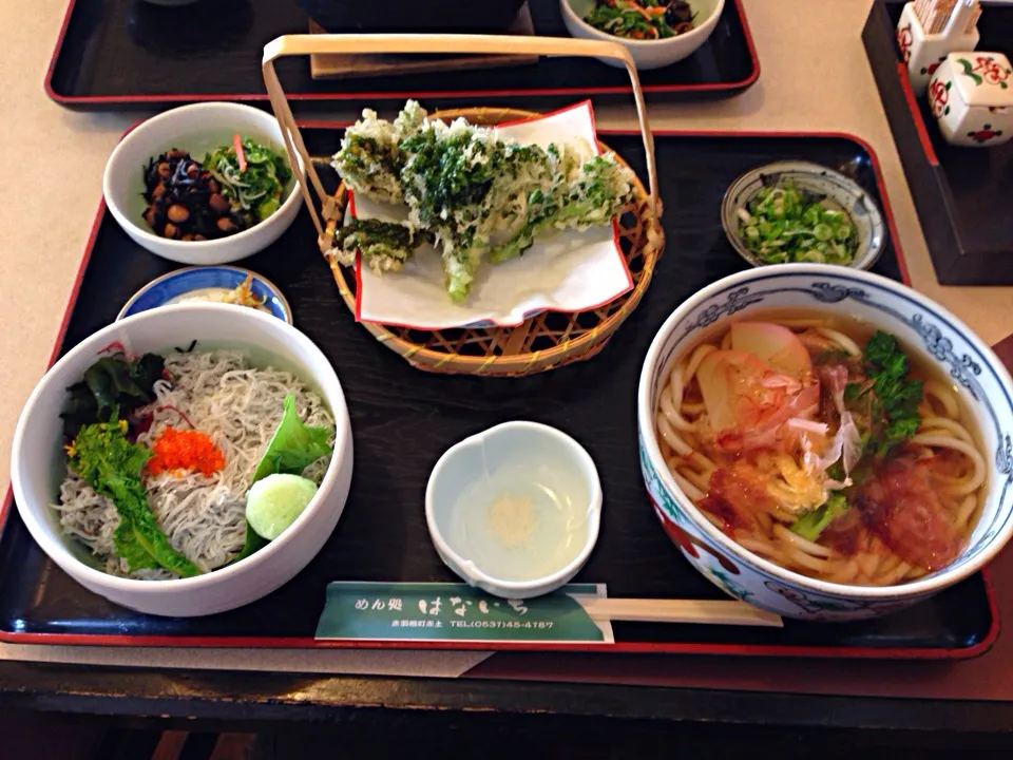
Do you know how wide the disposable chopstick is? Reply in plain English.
Edge to edge, the disposable chopstick spans 0.9 centimeters.
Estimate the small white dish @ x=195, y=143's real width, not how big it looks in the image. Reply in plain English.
The breadth of the small white dish @ x=195, y=143 is about 10.7 centimeters.
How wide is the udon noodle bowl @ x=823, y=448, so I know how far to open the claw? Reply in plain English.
The udon noodle bowl @ x=823, y=448 measures 15.3 centimeters across.
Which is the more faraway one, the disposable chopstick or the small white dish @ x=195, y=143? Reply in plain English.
As for the disposable chopstick and the small white dish @ x=195, y=143, the farther away is the small white dish.
